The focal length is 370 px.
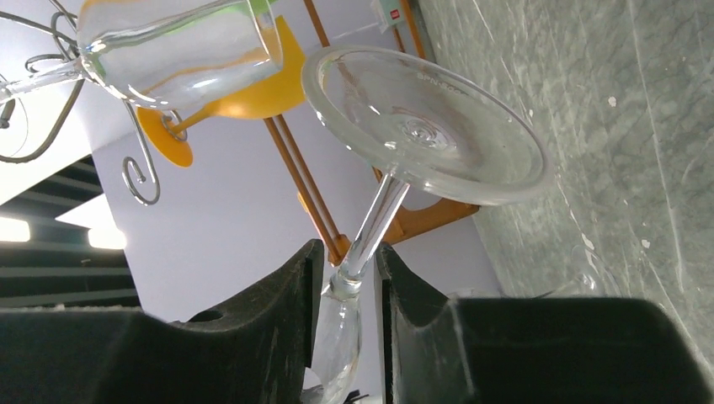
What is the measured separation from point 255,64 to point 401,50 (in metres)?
0.60

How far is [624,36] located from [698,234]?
0.11 m

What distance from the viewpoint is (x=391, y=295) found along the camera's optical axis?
0.285 feet

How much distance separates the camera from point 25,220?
1927mm

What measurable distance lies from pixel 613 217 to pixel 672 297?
0.06m

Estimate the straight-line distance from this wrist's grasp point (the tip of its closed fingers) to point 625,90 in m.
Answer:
0.17

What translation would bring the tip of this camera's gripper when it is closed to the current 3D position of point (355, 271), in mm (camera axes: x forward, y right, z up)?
(-13, 3, -8)

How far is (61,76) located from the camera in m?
0.20

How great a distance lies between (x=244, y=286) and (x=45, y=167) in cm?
62.9

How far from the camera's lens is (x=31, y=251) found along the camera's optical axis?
6.271ft

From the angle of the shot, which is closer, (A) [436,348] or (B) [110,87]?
(A) [436,348]

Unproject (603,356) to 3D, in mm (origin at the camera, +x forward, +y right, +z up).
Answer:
(31, 21, -13)

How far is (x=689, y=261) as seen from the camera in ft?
0.65

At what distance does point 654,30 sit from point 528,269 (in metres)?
0.41

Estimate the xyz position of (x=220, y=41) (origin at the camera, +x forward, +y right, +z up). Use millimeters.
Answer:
(180, -71, 79)

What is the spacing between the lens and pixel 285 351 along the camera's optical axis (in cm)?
7.7

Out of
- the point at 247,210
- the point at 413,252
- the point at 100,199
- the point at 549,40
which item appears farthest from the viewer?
the point at 100,199

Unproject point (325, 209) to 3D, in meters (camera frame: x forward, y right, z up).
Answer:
(0.703, -0.073, -0.018)

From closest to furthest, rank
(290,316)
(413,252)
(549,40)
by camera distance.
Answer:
(290,316), (549,40), (413,252)

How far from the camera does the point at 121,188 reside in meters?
0.97

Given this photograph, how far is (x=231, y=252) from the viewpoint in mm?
919

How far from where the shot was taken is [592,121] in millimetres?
237

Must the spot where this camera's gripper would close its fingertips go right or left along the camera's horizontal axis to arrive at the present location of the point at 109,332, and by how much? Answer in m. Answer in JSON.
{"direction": "left", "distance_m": 0.017}

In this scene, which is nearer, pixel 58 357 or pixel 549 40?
pixel 58 357

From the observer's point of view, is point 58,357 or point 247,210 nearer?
point 58,357

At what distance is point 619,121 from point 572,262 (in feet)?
0.61

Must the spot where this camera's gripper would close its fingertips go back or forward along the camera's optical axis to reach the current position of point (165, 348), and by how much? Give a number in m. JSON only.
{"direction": "back", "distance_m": 0.111}
